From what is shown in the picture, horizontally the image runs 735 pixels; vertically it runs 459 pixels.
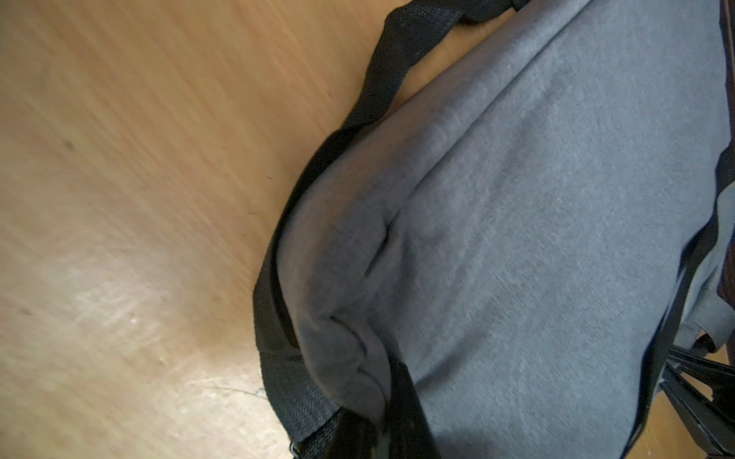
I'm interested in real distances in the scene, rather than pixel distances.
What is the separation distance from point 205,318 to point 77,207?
60 millimetres

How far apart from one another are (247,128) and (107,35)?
0.174ft

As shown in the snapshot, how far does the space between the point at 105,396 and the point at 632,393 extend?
31.0 cm

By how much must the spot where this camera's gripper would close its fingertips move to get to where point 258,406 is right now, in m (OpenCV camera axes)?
(-0.057, 0.032, 0.033)

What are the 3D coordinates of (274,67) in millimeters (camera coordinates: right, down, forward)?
(-46, -72, 120)

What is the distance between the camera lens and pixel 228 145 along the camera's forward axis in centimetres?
11.4

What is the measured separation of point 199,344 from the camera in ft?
0.38

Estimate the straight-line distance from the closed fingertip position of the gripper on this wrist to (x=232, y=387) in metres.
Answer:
0.07

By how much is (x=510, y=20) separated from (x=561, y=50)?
32 millimetres

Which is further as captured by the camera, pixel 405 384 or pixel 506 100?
pixel 506 100

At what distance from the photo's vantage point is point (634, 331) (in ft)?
0.60

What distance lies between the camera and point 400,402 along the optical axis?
72mm

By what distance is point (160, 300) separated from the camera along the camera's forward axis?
0.352 feet

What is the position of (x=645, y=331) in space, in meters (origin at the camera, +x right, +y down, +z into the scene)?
(0.203, 0.071, 0.191)

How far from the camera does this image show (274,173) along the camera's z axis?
12.3cm

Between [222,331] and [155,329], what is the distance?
0.99 inches

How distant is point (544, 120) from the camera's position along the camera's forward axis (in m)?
0.14

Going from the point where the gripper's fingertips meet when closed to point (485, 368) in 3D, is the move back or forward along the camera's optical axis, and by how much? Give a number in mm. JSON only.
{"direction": "forward", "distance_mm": 32}

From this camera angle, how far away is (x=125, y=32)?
98 mm

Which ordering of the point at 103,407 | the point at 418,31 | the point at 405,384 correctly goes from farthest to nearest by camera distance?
1. the point at 418,31
2. the point at 103,407
3. the point at 405,384

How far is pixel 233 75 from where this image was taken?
11.4cm

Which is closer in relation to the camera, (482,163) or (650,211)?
(482,163)

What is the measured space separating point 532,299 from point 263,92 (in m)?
0.17

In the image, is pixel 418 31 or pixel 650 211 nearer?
pixel 418 31

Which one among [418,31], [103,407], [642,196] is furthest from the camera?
[642,196]

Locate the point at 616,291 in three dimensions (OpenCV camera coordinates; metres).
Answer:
(0.160, 0.038, 0.169)

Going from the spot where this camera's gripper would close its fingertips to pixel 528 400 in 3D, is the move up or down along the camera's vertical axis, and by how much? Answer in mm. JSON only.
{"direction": "down", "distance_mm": 35}
